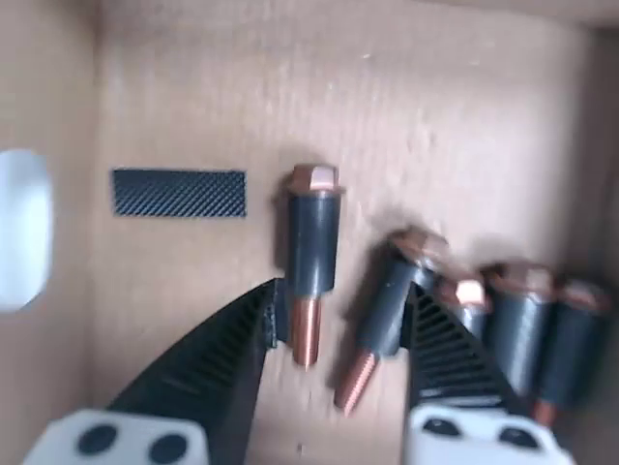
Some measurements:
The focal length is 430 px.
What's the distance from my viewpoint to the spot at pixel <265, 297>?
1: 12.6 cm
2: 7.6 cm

1

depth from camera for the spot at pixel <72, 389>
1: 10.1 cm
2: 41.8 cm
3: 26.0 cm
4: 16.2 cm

4

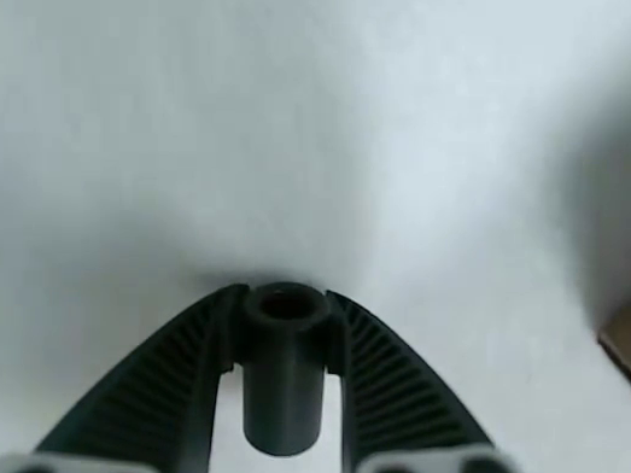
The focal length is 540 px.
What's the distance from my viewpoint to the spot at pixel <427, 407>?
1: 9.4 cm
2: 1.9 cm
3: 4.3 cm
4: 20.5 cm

1

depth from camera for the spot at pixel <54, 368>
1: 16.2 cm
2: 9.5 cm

1

